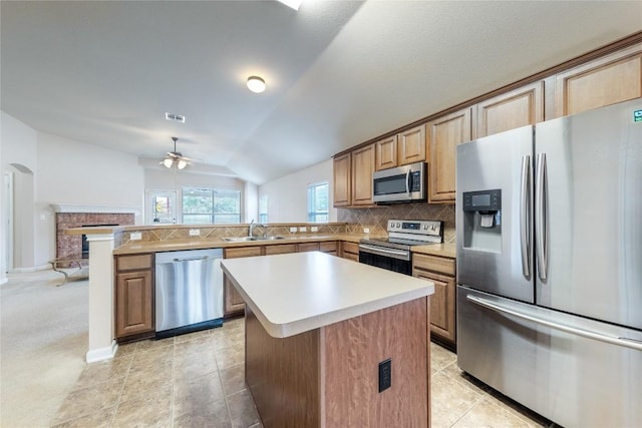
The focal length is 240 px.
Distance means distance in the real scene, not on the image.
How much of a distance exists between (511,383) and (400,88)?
2.56 metres

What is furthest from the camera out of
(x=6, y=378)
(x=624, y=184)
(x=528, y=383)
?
(x=6, y=378)

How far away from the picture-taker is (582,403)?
1.27 m

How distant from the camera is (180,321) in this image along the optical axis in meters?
2.51

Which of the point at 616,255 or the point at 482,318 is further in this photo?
the point at 482,318

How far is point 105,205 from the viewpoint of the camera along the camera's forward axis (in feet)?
19.7

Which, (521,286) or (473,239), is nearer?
(521,286)

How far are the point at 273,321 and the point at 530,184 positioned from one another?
5.45 ft

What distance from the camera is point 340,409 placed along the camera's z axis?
86 centimetres

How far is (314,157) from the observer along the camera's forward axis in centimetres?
478

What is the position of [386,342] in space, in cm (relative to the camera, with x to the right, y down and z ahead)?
(27, 53, 98)

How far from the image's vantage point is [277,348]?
3.89 feet

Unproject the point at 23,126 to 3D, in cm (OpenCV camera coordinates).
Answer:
(-576, -169, 466)

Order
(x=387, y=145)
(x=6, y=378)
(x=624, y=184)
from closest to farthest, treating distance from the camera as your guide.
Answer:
(x=624, y=184) < (x=6, y=378) < (x=387, y=145)

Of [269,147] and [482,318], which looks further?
[269,147]

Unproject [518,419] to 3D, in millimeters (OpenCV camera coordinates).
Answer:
(1198, 1250, 1461)

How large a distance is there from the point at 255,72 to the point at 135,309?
2726 mm

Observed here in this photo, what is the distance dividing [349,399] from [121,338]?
2.51 m

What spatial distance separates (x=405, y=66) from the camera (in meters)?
2.19

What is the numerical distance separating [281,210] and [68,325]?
4.88 metres

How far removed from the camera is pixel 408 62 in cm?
214

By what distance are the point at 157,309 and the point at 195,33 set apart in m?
2.62

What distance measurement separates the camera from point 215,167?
8047mm
